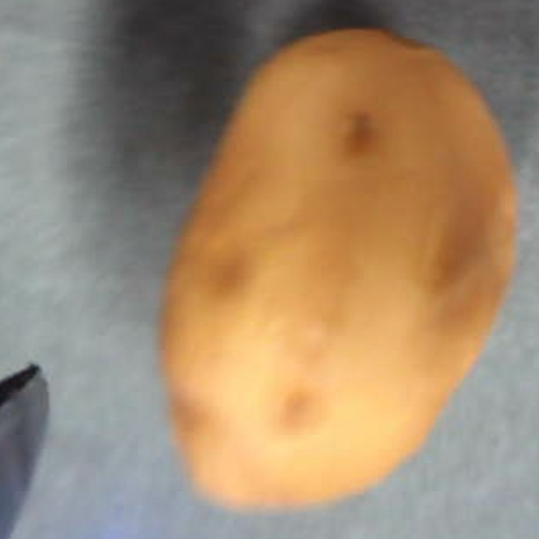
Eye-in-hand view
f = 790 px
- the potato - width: 2.4 inches
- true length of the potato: 3.6 inches
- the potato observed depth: 5.2 inches
